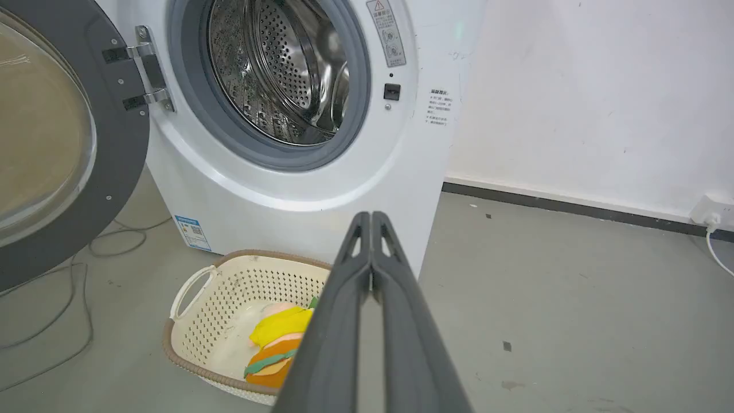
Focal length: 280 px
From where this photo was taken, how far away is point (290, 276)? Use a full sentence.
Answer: From the lens, point (290, 276) is about 60.2 centimetres away.
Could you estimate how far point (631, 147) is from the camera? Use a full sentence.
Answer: Measured from the camera, point (631, 147) is 80.0 centimetres away.
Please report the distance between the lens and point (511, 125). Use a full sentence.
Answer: By my estimate, point (511, 125) is 85.0 centimetres from the camera.
